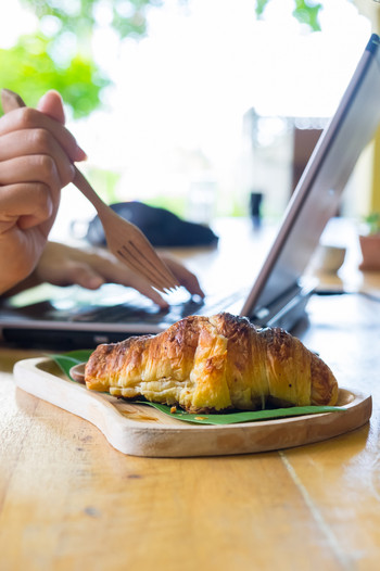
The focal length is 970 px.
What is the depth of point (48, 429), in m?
0.604
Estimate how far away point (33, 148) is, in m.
0.755
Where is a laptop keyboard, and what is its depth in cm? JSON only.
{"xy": [156, 312], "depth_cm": 85.0}
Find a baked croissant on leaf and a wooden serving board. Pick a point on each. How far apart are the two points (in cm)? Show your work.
Baked croissant on leaf: at (213, 367), depth ~ 58.5 cm
Wooden serving board: at (177, 432), depth ~ 56.2 cm
Offset in the image plane ~ 4.2 cm
Depth offset = 58.5 - 56.2 = 2.3 cm
Distance = sqrt(offset in the image plane**2 + depth offset**2) = sqrt(4.2**2 + 2.3**2) = 4.8 cm
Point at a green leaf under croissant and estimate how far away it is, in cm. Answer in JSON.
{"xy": [203, 417], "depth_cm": 58.2}
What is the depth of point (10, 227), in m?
0.794
